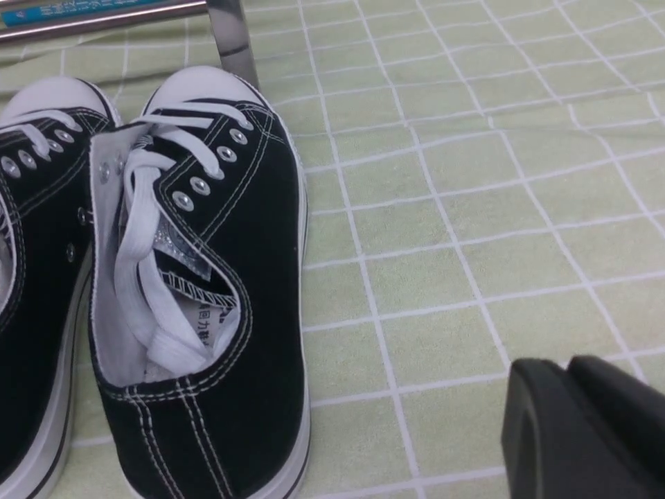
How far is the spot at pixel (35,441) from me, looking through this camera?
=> Close to 22.5 centimeters.
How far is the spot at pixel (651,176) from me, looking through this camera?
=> Close to 33.8 centimeters.
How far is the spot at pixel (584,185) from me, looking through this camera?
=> Close to 33.9 centimeters.
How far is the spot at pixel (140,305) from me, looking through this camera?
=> Close to 24.0 centimeters.
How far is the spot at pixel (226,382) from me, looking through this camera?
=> Close to 17.7 centimeters.
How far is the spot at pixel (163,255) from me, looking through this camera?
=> Close to 24.5 centimeters.
